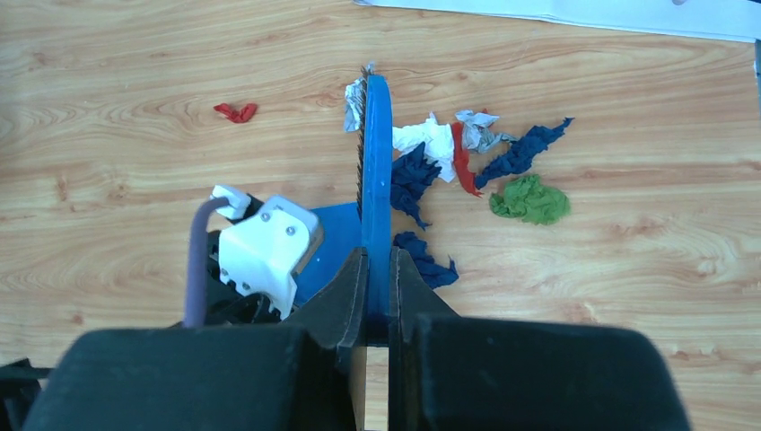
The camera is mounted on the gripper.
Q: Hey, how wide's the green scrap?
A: ~4.6 cm.
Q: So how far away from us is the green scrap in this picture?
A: ~36.0 cm.
